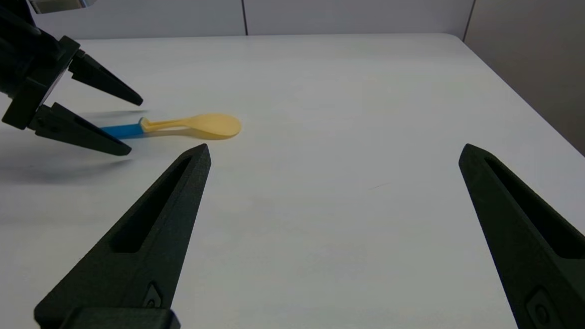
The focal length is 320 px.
[INFO] pixel of the spoon: (202,125)
